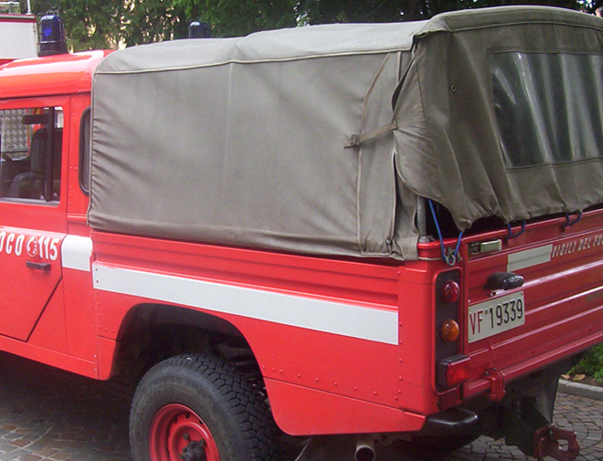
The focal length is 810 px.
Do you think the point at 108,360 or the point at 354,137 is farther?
the point at 108,360

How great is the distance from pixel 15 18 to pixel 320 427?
7.04m

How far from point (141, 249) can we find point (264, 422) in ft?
3.68

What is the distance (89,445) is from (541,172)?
3.45 metres

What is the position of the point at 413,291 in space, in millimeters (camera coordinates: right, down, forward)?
(431, 237, 3150)

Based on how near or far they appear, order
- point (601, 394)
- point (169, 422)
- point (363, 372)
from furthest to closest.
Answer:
point (601, 394), point (169, 422), point (363, 372)

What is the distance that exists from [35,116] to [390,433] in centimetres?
303

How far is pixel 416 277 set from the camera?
10.3ft

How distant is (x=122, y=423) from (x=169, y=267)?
219 cm

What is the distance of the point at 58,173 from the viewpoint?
4851mm

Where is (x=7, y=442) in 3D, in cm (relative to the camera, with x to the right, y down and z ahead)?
(-201, 145, 542)

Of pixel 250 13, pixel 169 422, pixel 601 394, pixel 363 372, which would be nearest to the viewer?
pixel 363 372

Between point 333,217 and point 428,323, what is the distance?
641 millimetres

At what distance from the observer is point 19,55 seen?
8.96 meters

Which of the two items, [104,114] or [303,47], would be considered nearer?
[303,47]

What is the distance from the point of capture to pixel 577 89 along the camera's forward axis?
4191mm

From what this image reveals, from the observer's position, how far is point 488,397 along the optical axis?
345 cm

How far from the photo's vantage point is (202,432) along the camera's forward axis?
4033mm

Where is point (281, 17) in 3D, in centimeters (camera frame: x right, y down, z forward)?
(-20, -217, 842)

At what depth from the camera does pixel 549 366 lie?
4040 mm

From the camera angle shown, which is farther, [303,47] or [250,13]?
[250,13]

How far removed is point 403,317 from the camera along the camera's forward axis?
10.4 ft

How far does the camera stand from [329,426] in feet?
11.4
